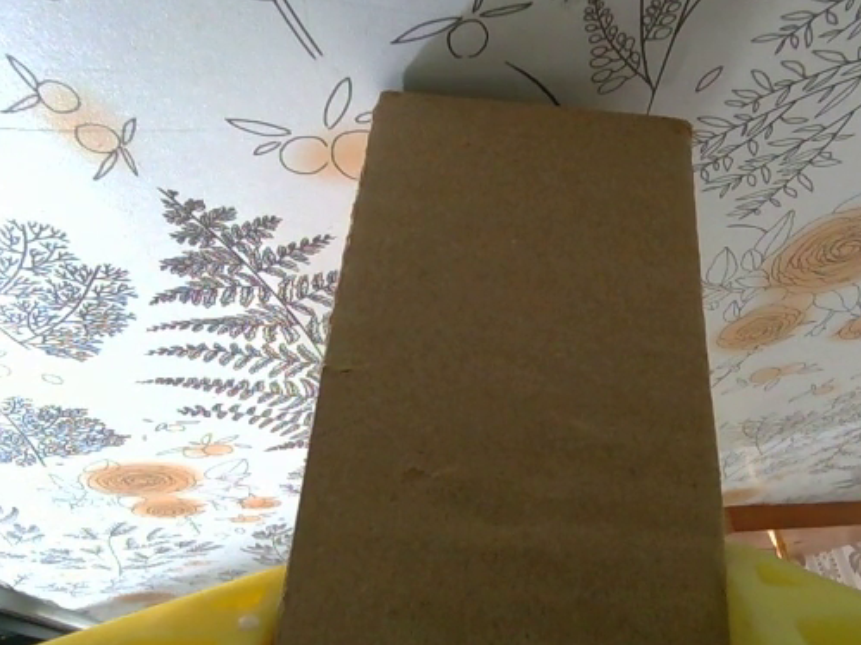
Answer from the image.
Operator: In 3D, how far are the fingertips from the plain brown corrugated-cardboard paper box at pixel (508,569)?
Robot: 1.8 centimetres
